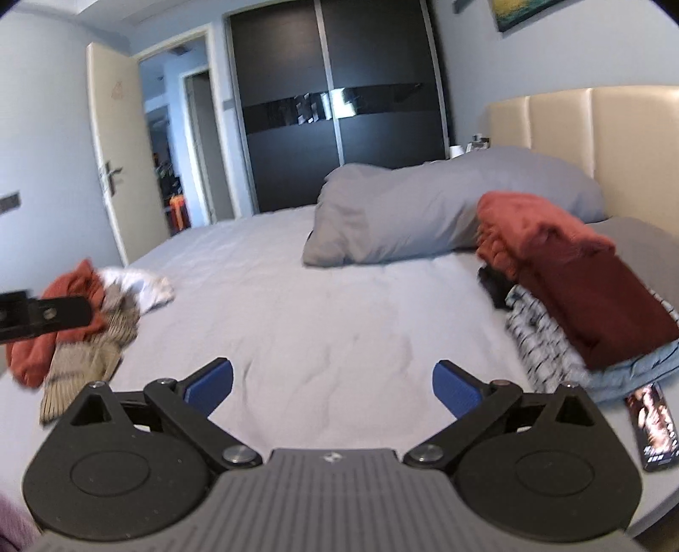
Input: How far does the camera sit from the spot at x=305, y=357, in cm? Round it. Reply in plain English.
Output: The estimated depth of the spot at x=305, y=357 from the camera is 49 cm.
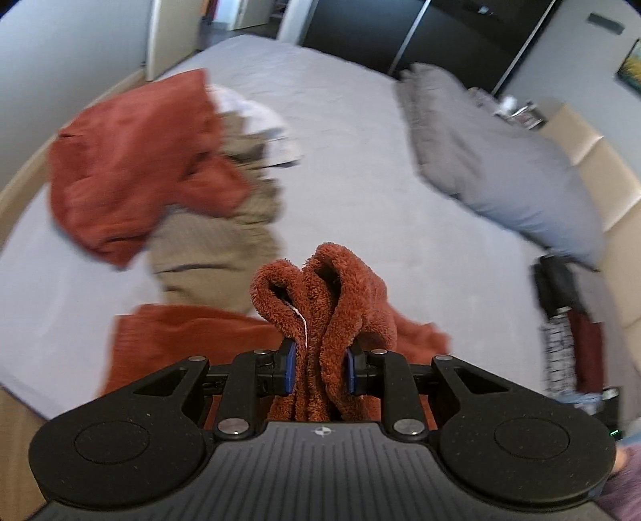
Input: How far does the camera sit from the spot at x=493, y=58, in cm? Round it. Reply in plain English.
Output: The estimated depth of the spot at x=493, y=58 from the camera is 166 cm.
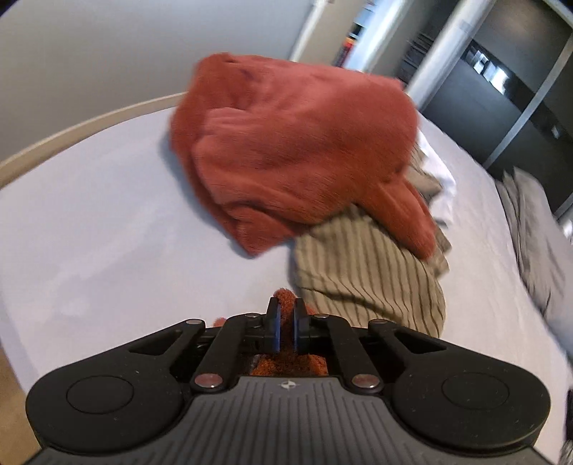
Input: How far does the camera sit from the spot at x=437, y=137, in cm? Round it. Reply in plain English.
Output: The estimated depth of the spot at x=437, y=137 from the camera is 100 cm.
